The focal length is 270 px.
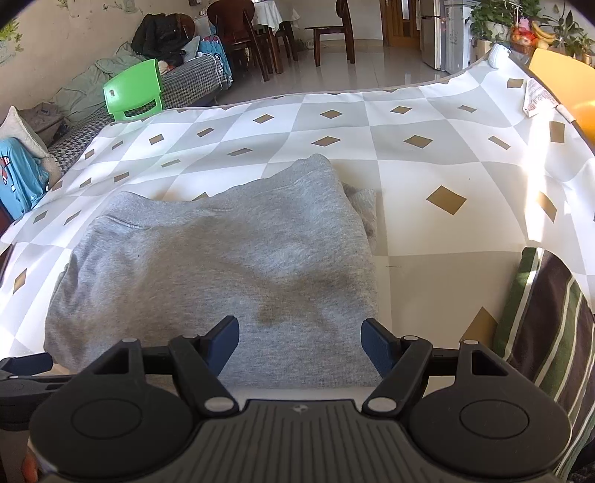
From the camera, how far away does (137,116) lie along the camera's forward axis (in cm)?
86.2

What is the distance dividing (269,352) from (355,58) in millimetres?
3178

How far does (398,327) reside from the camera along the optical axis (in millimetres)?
213

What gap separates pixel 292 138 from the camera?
0.53m

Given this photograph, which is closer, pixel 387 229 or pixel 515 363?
pixel 515 363

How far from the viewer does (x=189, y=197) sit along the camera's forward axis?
0.40 metres

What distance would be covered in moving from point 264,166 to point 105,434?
415 mm

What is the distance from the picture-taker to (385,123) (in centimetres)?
51.6

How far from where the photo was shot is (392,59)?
92.50 inches

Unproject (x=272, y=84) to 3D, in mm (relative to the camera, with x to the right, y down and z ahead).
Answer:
(-214, -1390, 1902)

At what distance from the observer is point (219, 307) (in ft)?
0.63

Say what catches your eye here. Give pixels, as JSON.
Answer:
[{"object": "striped garment", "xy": [550, 319]}]

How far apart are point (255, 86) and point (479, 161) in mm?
2109

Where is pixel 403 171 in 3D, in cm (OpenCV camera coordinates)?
(14.8, -12.3, 36.1)

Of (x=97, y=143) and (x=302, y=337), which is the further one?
(x=97, y=143)

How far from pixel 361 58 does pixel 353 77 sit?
0.96 meters

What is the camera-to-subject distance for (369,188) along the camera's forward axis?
1.120 feet

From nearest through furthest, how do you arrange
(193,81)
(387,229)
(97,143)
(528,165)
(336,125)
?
1. (387,229)
2. (528,165)
3. (336,125)
4. (97,143)
5. (193,81)
